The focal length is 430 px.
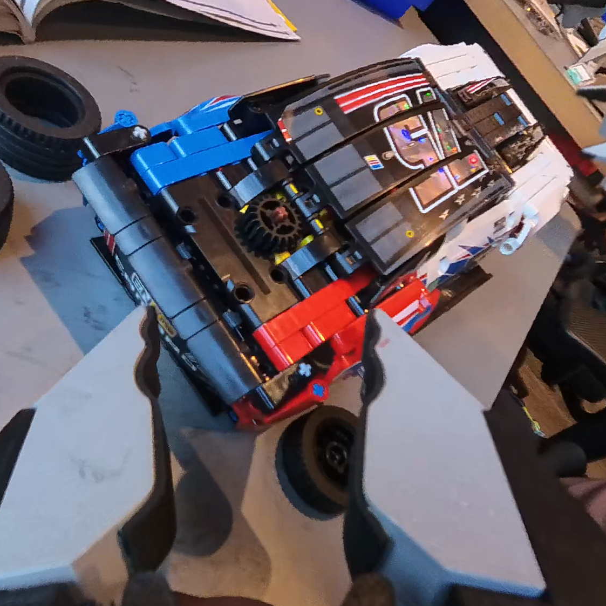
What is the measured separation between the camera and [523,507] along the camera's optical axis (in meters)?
0.071

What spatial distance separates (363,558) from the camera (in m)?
0.071

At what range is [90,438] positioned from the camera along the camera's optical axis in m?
0.077

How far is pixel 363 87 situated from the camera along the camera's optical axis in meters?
0.183

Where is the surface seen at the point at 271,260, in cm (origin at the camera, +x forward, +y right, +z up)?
(15.4, -1.2, 1.3)

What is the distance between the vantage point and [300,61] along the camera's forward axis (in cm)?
38.2

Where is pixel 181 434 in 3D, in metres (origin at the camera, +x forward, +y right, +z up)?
(0.154, -0.046, -0.050)

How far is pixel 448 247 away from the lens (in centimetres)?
20.3

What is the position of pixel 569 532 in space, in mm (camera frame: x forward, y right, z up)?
(67, 40, -36)

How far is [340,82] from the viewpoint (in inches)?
7.06

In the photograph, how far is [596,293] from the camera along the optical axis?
1.136 metres

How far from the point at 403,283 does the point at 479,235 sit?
63mm

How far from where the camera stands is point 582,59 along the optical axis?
75.6 cm
